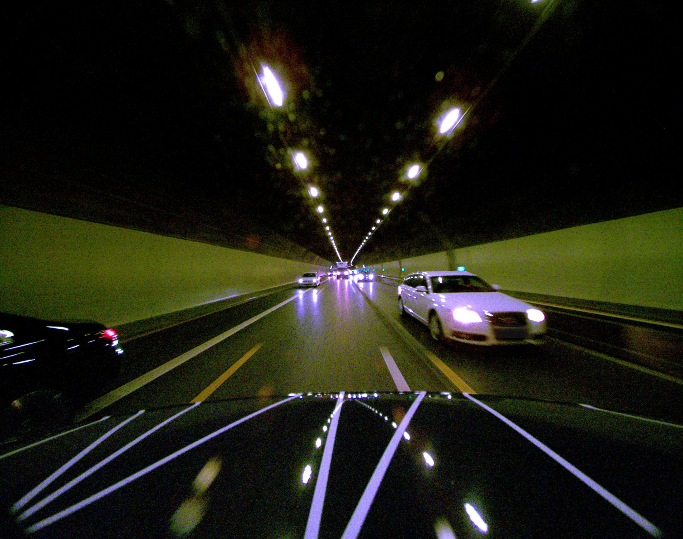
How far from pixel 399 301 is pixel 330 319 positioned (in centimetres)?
238

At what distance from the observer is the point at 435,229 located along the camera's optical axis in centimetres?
2181

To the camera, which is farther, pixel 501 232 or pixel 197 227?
pixel 501 232

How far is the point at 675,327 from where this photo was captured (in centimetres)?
594

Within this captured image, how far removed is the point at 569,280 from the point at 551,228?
2.47 metres

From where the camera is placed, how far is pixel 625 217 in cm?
806

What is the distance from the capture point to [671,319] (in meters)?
6.39

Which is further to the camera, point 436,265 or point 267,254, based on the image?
point 436,265

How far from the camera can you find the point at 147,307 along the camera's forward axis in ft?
27.6

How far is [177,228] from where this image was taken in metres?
9.54

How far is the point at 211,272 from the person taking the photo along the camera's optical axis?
12.7 metres

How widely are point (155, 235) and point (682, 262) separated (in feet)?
54.7

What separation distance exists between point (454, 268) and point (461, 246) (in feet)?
8.65

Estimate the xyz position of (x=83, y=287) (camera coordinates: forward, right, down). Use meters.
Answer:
(6.49, -7.03, 0.40)

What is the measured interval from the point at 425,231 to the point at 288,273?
55.1 feet

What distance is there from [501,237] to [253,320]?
1447 centimetres

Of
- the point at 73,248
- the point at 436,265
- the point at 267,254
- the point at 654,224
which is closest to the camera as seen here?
the point at 73,248

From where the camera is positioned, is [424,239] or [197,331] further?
[424,239]

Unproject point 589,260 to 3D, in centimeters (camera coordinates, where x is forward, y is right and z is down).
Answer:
(956, 981, -47)

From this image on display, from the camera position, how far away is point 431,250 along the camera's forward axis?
25.9m

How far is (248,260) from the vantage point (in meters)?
17.3

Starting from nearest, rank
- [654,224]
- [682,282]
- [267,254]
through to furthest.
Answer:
[682,282] < [654,224] < [267,254]

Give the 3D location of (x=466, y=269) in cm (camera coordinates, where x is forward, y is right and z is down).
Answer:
(1931, 991, -22)
